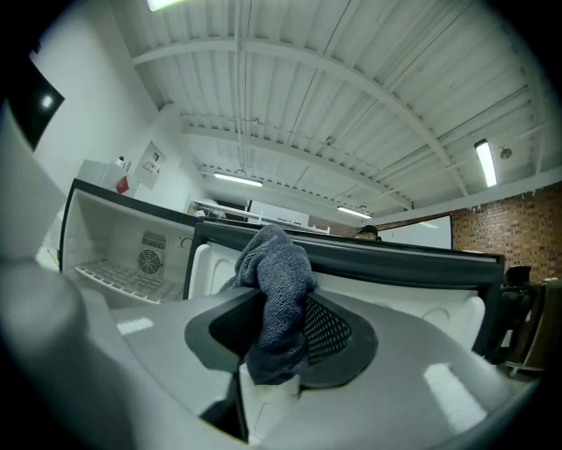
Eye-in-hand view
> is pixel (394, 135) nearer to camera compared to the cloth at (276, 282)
No.
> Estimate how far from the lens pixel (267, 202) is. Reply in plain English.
Pixel (267, 202) is at a depth of 3.93 metres.
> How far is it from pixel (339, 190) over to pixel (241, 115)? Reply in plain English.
The estimated distance from pixel (241, 115) to pixel (339, 190) is 2.74 metres.
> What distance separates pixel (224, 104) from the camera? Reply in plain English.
Along the camera's viewing axis, pixel (224, 104) is 1.45 metres out.
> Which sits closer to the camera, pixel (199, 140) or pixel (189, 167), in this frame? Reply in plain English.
The nearer to the camera, of pixel (199, 140) and pixel (189, 167), is pixel (199, 140).
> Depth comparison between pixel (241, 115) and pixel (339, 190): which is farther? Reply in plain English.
Measured from the camera, the farther of pixel (241, 115) and pixel (339, 190) is pixel (339, 190).
